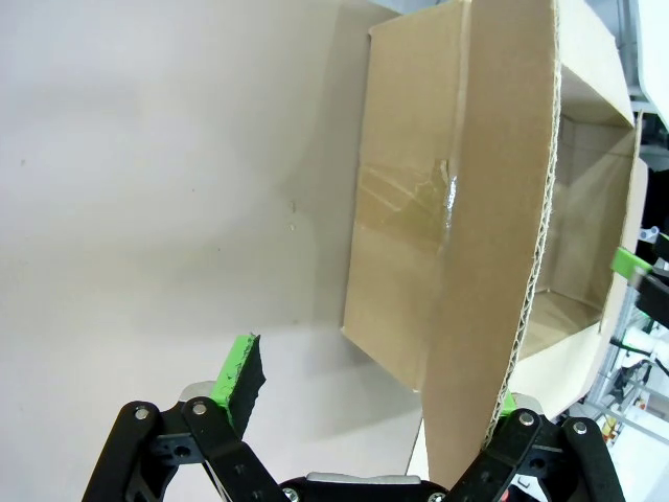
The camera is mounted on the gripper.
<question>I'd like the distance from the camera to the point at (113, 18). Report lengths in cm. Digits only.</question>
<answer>17.7</answer>
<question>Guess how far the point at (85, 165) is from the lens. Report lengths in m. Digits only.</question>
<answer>0.197</answer>
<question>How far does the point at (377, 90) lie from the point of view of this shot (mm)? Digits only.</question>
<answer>261</answer>
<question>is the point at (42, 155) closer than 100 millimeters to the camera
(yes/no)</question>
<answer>no</answer>
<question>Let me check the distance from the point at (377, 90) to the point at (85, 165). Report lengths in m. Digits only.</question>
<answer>0.209</answer>
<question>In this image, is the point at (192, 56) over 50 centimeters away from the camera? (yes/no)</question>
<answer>no</answer>
